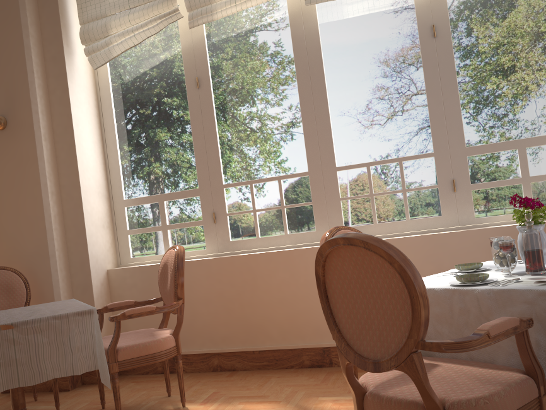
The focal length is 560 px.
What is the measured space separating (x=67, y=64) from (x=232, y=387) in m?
2.56

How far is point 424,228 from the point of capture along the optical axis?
3.64m

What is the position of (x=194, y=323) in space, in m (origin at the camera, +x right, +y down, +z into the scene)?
(-0.56, 0.85, 3.96)

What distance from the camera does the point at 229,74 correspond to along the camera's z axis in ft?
13.3

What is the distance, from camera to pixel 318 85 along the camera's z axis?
3.84 meters

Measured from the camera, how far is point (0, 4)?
4015 mm

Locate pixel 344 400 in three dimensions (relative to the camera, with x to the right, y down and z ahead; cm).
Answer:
(38, 105, 298)

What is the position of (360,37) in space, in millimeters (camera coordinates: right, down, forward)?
(582, -1116, 3770)

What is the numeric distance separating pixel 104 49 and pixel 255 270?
77.7 inches

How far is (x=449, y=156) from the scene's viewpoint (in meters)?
3.59

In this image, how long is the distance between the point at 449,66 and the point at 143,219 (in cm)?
243

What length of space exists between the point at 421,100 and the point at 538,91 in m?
0.68

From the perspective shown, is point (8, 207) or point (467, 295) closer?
point (467, 295)

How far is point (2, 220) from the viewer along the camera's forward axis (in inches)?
158

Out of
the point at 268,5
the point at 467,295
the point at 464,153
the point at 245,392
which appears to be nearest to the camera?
the point at 467,295

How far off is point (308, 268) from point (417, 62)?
1.52 m

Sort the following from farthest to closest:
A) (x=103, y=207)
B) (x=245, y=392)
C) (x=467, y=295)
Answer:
(x=103, y=207) → (x=245, y=392) → (x=467, y=295)

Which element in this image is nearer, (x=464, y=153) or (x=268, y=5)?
(x=464, y=153)

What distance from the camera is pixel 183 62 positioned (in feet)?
13.6

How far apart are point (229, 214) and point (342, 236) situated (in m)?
2.50

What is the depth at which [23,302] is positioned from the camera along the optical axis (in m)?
3.75

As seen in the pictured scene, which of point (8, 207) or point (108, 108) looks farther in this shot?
point (108, 108)

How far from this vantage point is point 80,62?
13.8 feet
